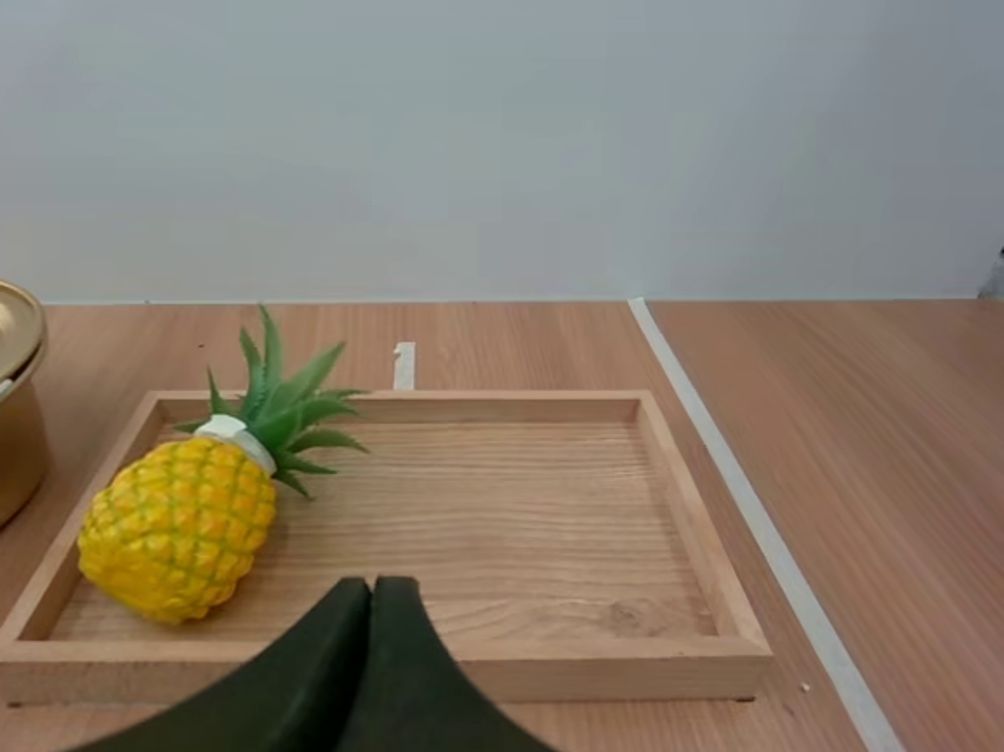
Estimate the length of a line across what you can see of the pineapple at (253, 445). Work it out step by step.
True size ~ 12.8 cm
Edges: (118, 600), (343, 344)
Size in the image = sqrt((343 - 118)**2 + (600 - 344)**2) = 341 px
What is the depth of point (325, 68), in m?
0.39
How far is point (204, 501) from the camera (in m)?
0.23
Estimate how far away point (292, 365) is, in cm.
41.2
